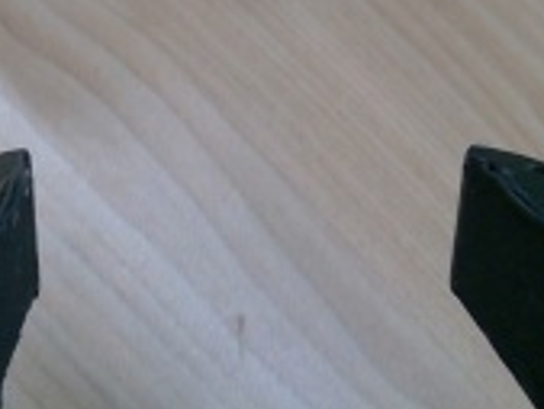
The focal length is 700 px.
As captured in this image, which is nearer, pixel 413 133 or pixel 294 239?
pixel 294 239

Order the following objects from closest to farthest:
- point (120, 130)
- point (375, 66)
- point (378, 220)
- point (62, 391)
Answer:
point (62, 391)
point (120, 130)
point (378, 220)
point (375, 66)

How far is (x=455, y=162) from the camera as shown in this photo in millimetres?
220

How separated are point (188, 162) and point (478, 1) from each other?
0.138m

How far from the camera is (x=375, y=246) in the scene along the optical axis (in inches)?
7.71

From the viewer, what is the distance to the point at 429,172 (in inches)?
8.42

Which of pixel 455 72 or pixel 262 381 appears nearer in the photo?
pixel 262 381

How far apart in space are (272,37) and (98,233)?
0.085 m

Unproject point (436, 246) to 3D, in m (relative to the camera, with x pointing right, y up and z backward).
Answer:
(0.045, -0.011, -0.204)

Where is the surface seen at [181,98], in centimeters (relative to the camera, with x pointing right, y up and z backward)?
(-2.5, 2.9, -19.0)

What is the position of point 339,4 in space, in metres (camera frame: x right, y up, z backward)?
(0.022, 0.066, -0.229)

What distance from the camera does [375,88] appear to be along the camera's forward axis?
21.9 cm

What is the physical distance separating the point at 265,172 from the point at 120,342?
61 mm

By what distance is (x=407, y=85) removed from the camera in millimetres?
226

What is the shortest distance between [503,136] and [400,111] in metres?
0.037

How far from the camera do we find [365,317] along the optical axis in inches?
7.33

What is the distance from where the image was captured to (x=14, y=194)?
8.4cm

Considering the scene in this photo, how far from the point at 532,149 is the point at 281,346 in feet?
0.373

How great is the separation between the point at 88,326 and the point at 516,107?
0.159m

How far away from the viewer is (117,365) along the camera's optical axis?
15.6 centimetres

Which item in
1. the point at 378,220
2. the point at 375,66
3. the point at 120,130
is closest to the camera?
the point at 120,130

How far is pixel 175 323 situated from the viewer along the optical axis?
0.165m
